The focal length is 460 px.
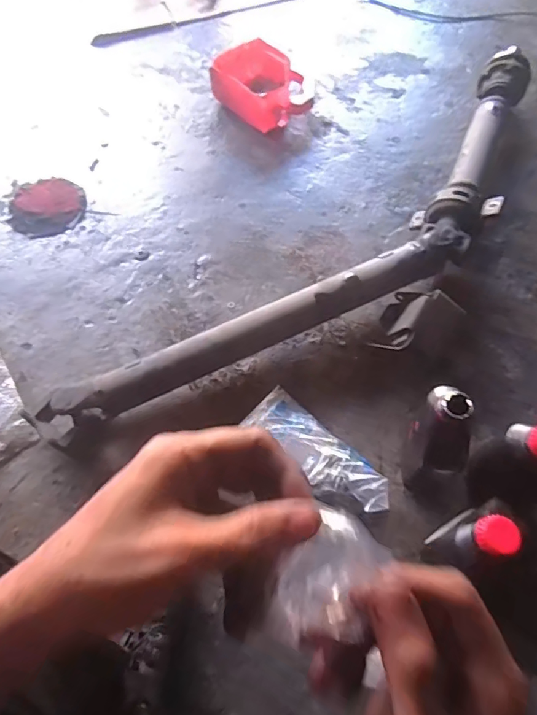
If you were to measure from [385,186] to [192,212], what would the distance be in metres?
0.470

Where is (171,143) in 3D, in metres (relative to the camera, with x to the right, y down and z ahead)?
(-0.256, -0.567, 1.216)

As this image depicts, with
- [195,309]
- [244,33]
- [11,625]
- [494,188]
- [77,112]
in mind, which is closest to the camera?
[11,625]

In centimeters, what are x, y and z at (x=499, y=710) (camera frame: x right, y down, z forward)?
(9.4, 14.4, 19.4)

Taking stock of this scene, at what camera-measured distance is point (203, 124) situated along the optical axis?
1.255 metres

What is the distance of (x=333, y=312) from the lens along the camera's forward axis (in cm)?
86.9

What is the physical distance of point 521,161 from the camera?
111.4 centimetres

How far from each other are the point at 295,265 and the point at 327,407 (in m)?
0.332

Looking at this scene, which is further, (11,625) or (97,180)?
(97,180)

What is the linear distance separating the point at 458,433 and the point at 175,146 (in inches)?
40.15

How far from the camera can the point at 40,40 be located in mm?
1491

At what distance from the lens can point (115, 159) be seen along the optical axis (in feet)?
3.880

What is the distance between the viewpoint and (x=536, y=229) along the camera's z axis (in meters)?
1.009

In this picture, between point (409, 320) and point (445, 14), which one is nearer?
point (409, 320)

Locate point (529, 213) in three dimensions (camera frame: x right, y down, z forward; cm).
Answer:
(59.2, -32.7, 103.3)

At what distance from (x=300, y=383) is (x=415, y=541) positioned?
0.320 metres

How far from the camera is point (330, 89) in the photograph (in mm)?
1295

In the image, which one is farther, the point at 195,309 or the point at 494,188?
the point at 494,188

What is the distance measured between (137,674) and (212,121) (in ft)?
4.068

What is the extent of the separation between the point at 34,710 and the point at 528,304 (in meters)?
0.974

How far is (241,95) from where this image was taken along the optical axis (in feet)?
3.981

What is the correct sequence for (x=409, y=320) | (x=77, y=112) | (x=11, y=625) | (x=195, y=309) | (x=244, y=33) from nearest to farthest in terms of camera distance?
(x=11, y=625) → (x=409, y=320) → (x=195, y=309) → (x=77, y=112) → (x=244, y=33)

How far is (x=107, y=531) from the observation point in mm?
205
